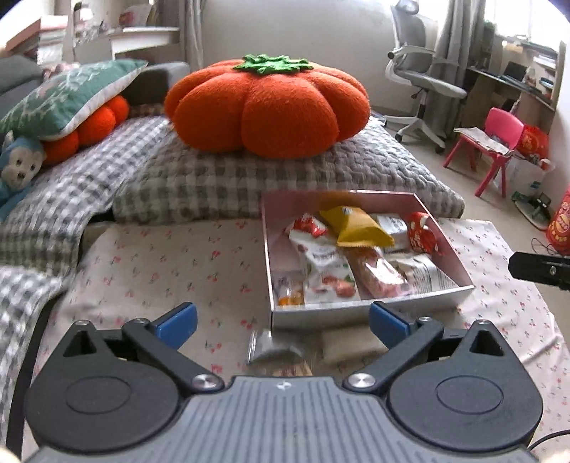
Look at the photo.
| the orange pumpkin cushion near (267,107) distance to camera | 0.316 m. |
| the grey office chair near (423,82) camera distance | 1.260 m. |
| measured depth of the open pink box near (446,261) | 0.315 m. |
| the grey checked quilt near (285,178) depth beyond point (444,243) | 0.066 m. |
